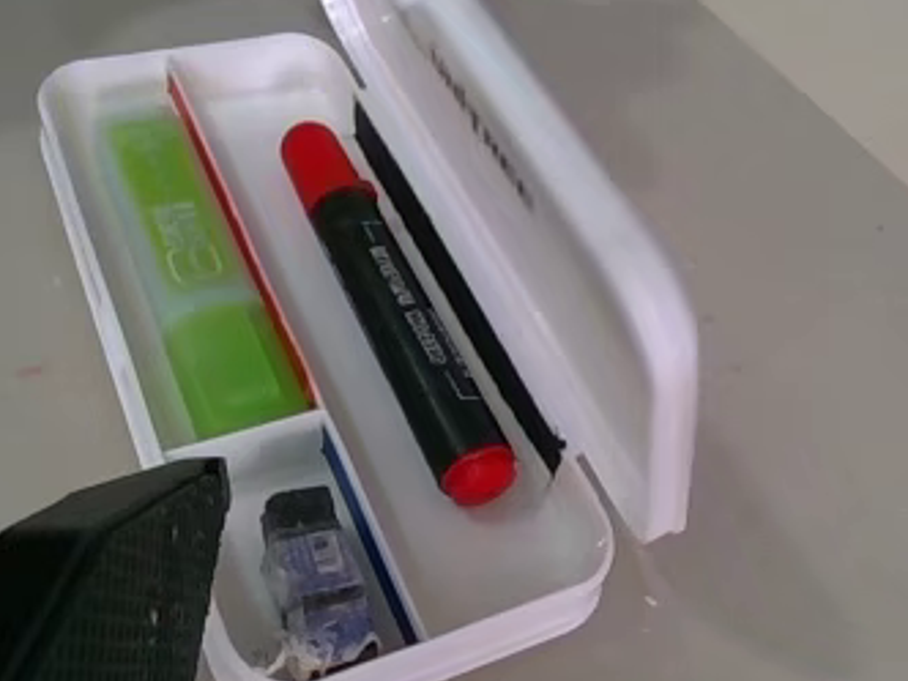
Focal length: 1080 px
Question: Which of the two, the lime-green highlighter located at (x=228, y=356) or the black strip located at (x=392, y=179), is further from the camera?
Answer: the black strip

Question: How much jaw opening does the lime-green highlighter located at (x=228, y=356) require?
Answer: 1.0 inches

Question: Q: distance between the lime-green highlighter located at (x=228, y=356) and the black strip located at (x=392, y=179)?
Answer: 3.0 inches

